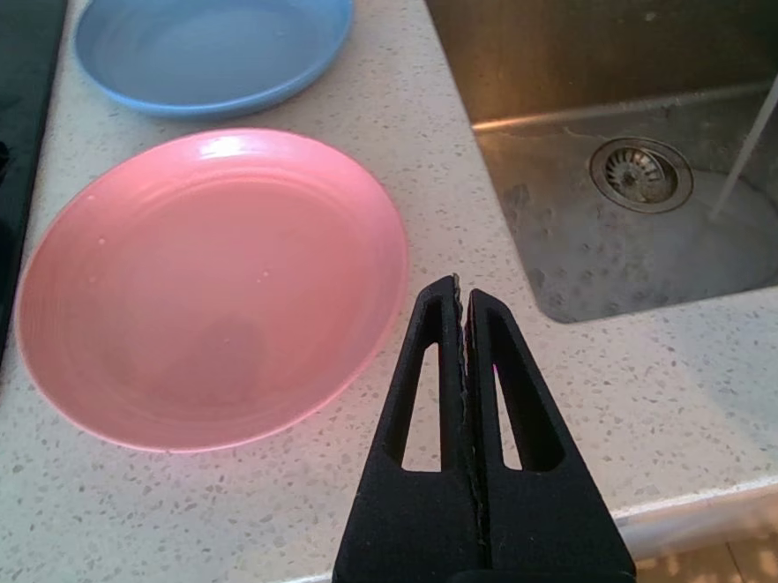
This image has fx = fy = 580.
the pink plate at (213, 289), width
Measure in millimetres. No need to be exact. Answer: ~196 millimeters
